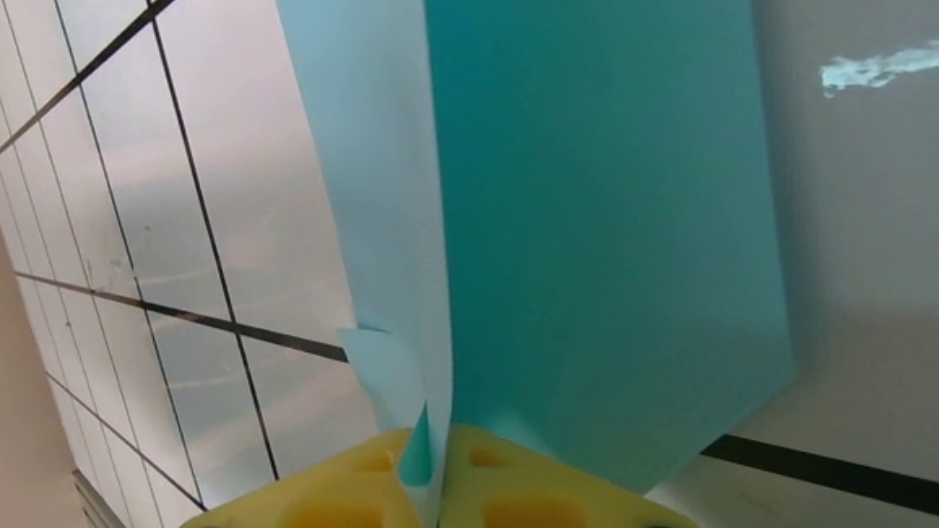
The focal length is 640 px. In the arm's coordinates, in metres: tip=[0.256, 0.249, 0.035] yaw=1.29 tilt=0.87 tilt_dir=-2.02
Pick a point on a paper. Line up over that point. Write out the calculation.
Paper: at (598, 153)
Spot straight below the gripper: (527, 404)
Error right in the picture ≈ 0.009 m
Error up in the picture ≈ 0.043 m
Picture right, in the arm's axes = (cos(yaw), sin(yaw)) = (cos(1.29), sin(1.29)) = (0.277, 0.961)
Picture up, in the arm's axes = (-sin(yaw), cos(yaw)) = (-0.961, 0.277)
Move = error right × picture right + error up × picture up = 0.009 × (0.277, 0.961) + 0.043 × (-0.961, 0.277) = (-0.039, 0.021) m
Goal = tip + move = (0.256, 0.249) + (-0.039, 0.021) = (0.217, 0.270) m
Length of the move = √((-0.039)² + 0.021²) = 0.044 m
Lined up already (within 0.02 m)? 0.044 ≥ 0.02, so no
